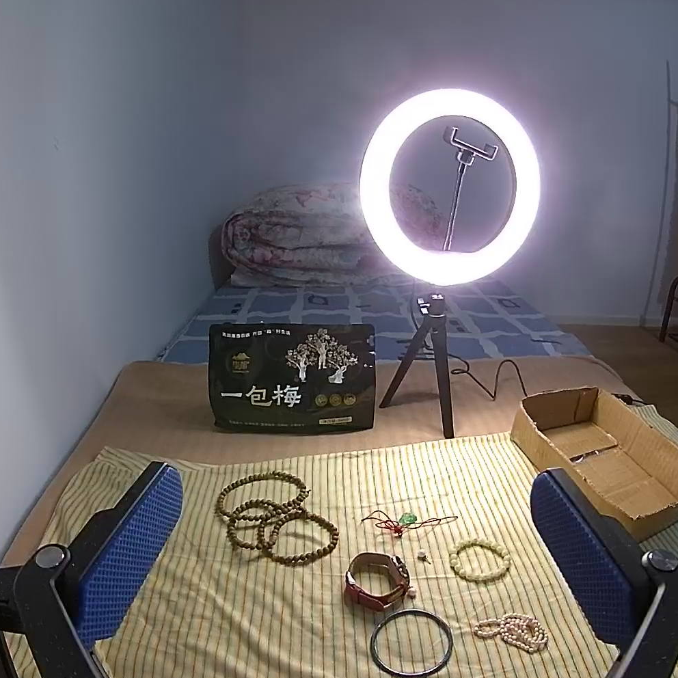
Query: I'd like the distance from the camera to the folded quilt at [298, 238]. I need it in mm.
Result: 1300 millimeters
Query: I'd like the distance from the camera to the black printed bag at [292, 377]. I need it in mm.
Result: 585 millimeters
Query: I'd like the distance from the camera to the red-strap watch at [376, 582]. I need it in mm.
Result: 362 millimeters
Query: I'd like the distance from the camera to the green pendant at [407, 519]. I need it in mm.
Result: 438 millimeters
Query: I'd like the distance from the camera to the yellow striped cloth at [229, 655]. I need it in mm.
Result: 278 millimeters
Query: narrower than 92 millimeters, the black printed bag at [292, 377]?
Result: nope
